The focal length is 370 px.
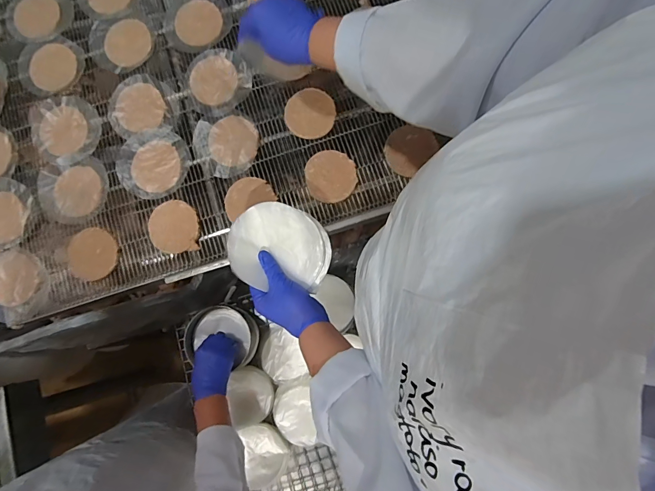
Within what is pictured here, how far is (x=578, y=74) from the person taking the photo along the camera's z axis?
182mm

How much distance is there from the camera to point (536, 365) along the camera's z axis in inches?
4.95

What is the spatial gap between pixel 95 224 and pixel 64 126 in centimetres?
19.1

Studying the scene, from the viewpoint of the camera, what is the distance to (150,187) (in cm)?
59.8

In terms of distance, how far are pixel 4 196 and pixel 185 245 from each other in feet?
1.074

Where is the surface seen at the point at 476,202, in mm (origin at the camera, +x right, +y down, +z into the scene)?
(79, -23, 199)

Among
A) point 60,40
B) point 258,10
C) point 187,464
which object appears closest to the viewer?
point 258,10

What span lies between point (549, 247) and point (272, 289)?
1.243ft

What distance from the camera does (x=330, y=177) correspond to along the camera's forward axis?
59.0 cm

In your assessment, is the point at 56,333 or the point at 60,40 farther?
the point at 56,333

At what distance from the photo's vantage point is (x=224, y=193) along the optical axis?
1.976ft

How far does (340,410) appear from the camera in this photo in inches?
14.97

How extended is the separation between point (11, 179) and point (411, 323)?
28.63 inches

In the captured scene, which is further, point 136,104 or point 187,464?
point 187,464

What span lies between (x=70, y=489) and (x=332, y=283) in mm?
548

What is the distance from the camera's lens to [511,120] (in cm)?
20.5

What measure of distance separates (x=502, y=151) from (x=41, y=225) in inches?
27.58

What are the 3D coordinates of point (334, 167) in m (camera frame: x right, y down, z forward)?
(0.009, -0.125, 0.590)

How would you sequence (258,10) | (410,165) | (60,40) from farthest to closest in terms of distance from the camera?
(60,40)
(410,165)
(258,10)

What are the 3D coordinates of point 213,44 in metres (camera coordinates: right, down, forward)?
(-0.199, -0.347, 0.632)

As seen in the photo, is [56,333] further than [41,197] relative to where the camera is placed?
Yes

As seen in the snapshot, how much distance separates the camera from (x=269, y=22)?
0.469m

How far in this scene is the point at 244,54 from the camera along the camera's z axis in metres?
0.628
